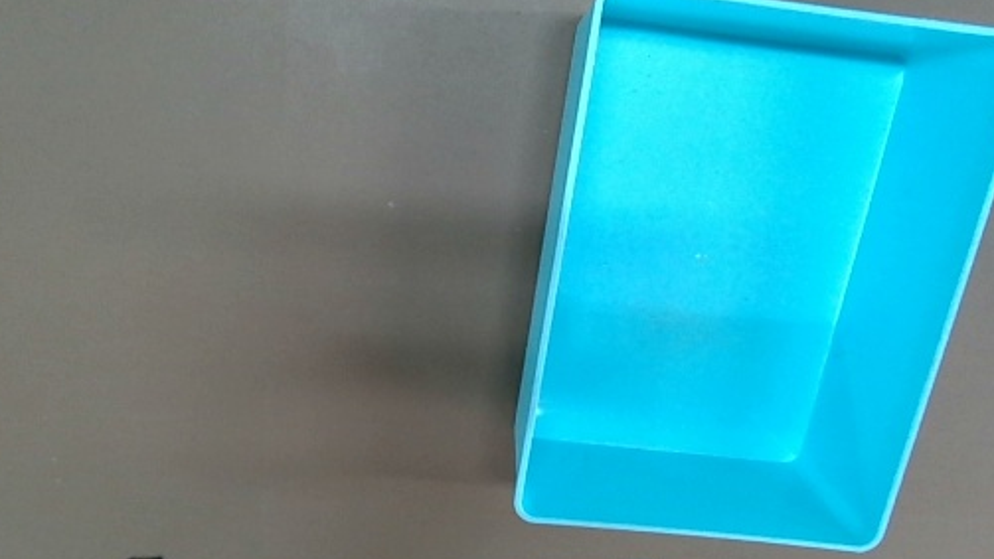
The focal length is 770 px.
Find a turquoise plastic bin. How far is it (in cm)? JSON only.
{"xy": [775, 172], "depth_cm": 51.8}
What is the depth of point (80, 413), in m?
0.562
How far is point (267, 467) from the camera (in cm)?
57.6
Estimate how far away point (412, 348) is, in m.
0.550
